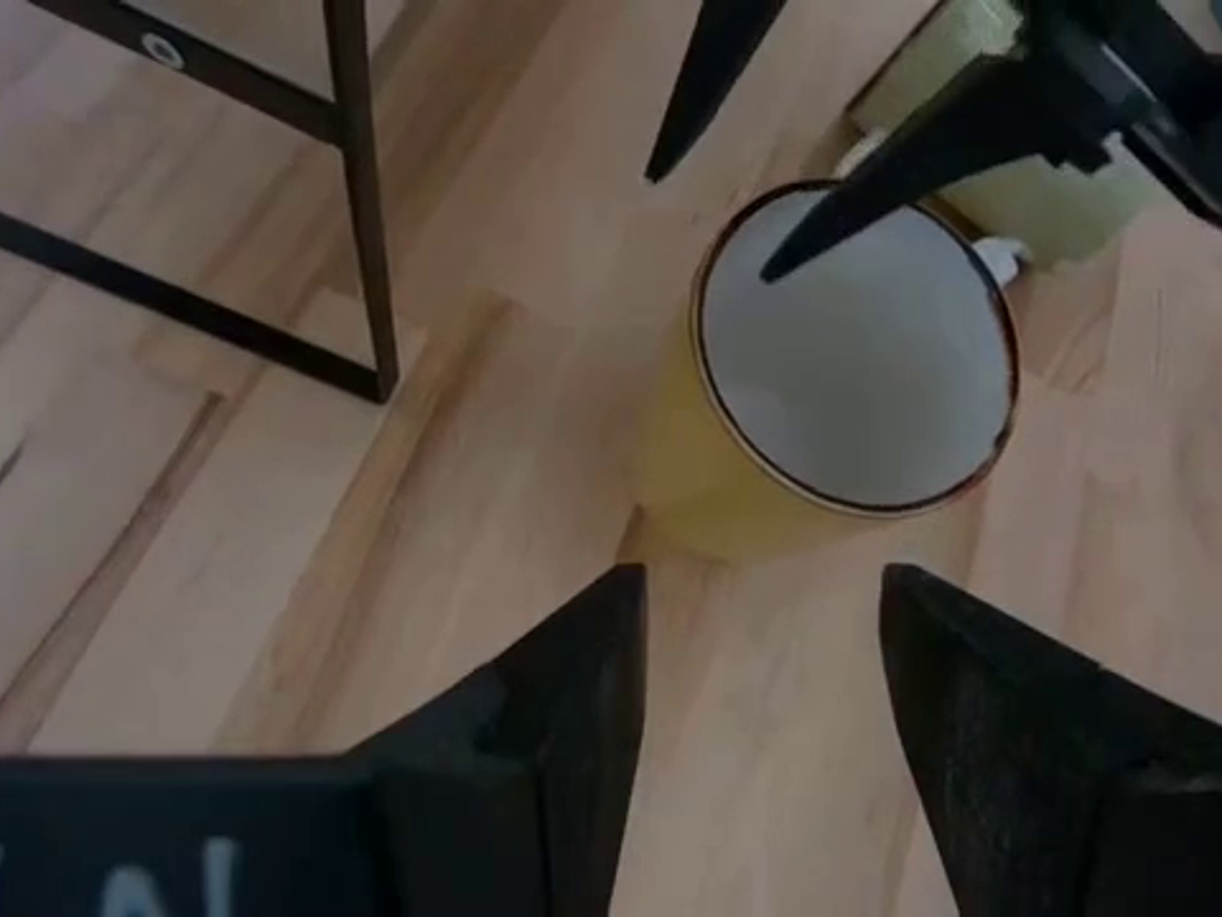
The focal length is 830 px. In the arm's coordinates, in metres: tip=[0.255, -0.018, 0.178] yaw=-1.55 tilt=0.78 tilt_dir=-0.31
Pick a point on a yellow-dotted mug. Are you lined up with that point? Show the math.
Yellow-dotted mug: pixel (831, 416)
Going straight down, the gripper lands at: (566, 723)
Offset right in the image ≈ 0.047 m
Offset up in the image ≈ 0.069 m
Image right, in the arm's axes = (cos(yaw), sin(yaw)) = (cos(-1.55), sin(-1.55)) = (0.021, -1.000)
Image up, in the arm's axes = (-sin(yaw), cos(yaw)) = (1.000, 0.021)
Move = offset right * image right + offset up * image up = 0.047 * (0.021, -1.000) + 0.069 * (1.000, 0.021) = (0.070, -0.046) m
Target = tip + move = (0.255, -0.018) + (0.070, -0.046) = (0.325, -0.064) m
Distance to move = sqrt(0.070^2 + (-0.046)^2) = 0.084 m
Lined up (within 0.02 m)? 0.084 >= 0.02, so no
